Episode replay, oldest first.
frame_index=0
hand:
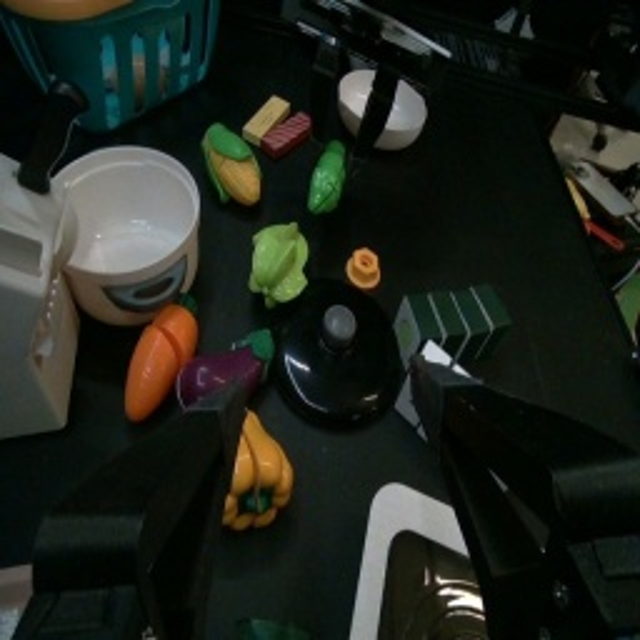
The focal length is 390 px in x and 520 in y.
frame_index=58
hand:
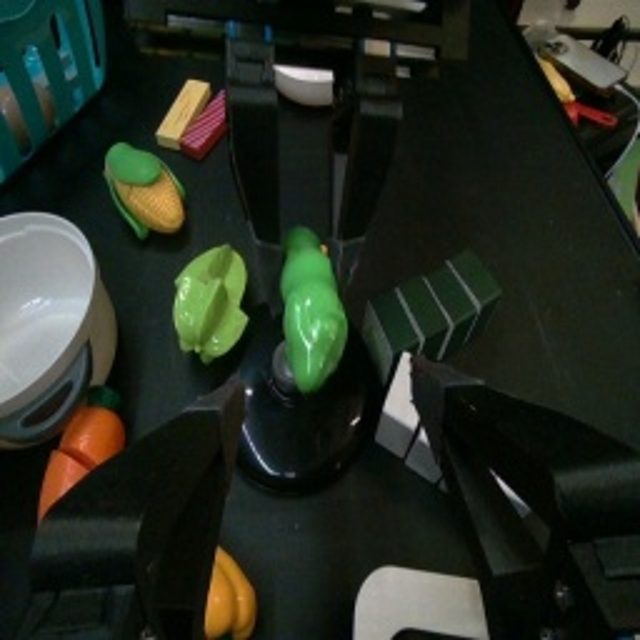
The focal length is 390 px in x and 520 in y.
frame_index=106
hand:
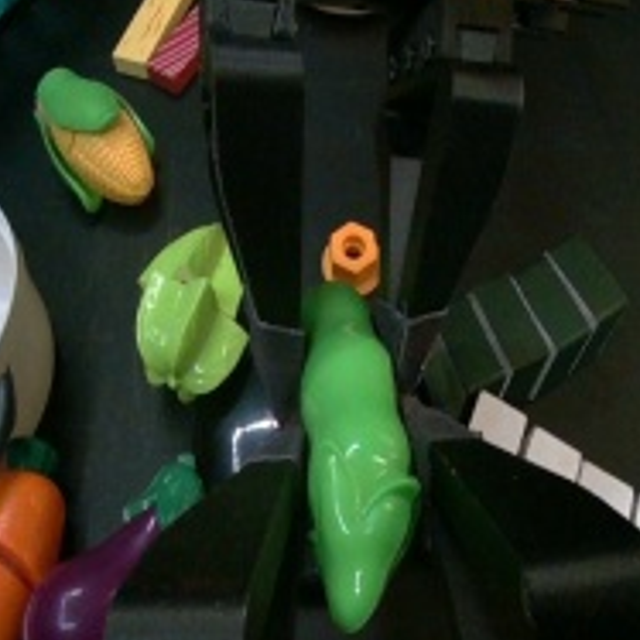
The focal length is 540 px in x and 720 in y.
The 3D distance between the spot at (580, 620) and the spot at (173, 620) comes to 54 mm.
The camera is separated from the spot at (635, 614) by 68 mm.
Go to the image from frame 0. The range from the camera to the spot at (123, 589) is 69 mm.
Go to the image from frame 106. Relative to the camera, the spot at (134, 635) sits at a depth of 70 mm.
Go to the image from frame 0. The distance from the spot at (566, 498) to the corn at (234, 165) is 379 mm.
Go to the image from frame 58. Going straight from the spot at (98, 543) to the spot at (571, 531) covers 85 mm.
